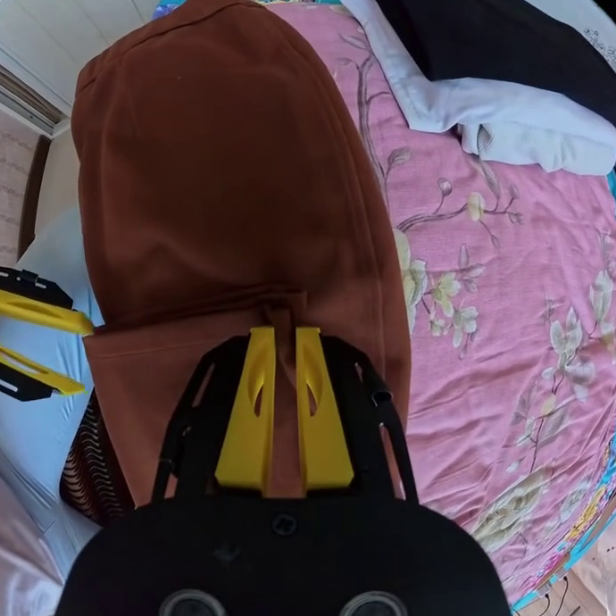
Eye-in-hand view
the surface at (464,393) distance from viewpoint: 0.193 m
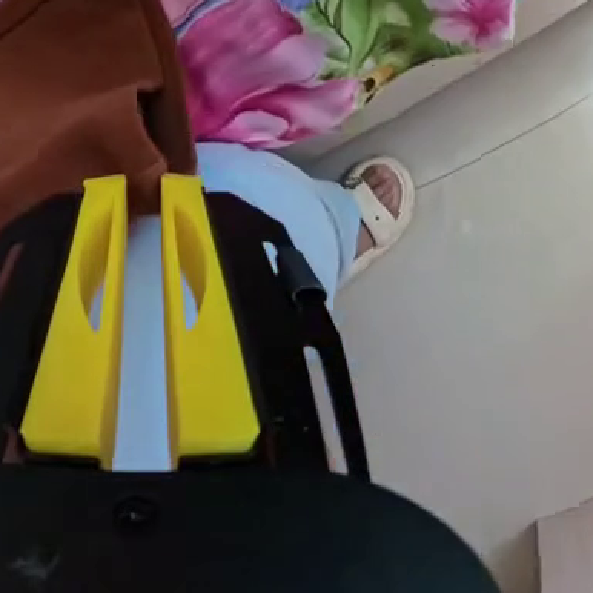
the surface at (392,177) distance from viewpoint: 0.603 m
